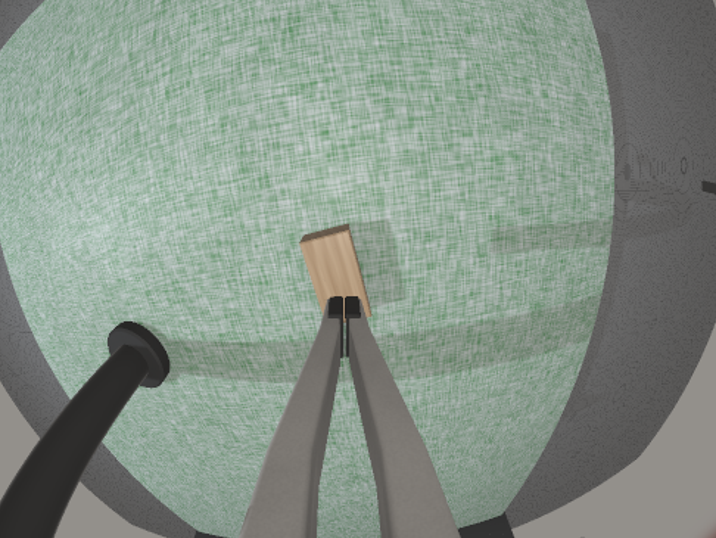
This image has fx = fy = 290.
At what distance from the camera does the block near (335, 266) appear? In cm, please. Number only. 22.2
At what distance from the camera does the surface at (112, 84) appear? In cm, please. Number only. 17.1
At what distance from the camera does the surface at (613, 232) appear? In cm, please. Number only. 100.1
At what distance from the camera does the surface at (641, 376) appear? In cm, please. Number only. 146.9
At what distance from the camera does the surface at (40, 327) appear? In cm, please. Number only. 26.1
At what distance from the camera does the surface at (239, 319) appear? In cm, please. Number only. 26.5
